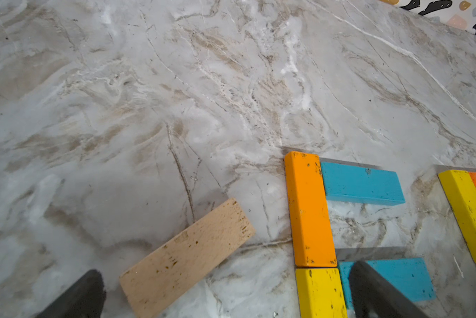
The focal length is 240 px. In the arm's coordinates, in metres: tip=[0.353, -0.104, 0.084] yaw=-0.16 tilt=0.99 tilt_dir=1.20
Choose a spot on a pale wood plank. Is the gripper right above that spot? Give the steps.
Pale wood plank: at (187, 261)
Spot straight below the gripper: (188, 279)
Gap right in the picture ≈ -0.002 m
Gap up in the picture ≈ 0.010 m
Picture right, in the arm's axes = (cos(yaw), sin(yaw)) = (cos(-0.16), sin(-0.16)) = (0.987, -0.159)
Picture up, in the arm's axes = (-sin(yaw), cos(yaw)) = (0.159, 0.987)
Move = gap right × picture right + gap up × picture up = -0.002 × (0.987, -0.159) + 0.010 × (0.159, 0.987) = (0.000, 0.010) m
Target = tip + move = (0.353, -0.104) + (0.000, 0.010) = (0.353, -0.094) m
Distance to move = √(0.000² + 0.010²) = 0.010 m
Lined up (within 0.02 m)? 0.010 < 0.02, so yes
